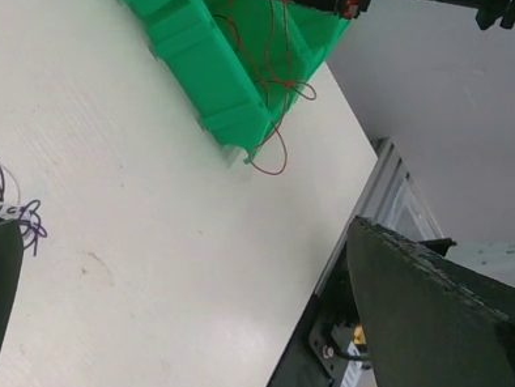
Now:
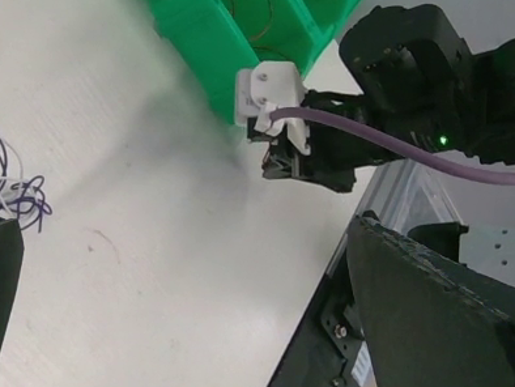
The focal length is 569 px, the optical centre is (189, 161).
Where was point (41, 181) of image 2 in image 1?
[37, 204]
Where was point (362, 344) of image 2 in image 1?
[349, 363]
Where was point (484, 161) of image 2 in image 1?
moved
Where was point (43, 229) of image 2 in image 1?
[38, 252]
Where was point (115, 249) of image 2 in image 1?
[108, 271]
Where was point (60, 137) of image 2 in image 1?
[56, 159]
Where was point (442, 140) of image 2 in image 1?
moved
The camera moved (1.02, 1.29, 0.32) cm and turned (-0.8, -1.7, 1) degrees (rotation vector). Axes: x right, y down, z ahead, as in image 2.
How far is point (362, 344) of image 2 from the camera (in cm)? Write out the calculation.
Match in image 1: (349, 363)
Lens distortion: small
Without the rotation = (349, 363) rotated by (0.8, 1.7, -1) degrees = (370, 353)
Parallax in y = 353 - 344 = 9 px, too small to triangulate
Estimated depth ≈ 67.8 cm
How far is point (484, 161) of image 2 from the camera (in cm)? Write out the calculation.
Match in image 1: it moved, so can't triangulate
Estimated depth ≈ 40.4 cm
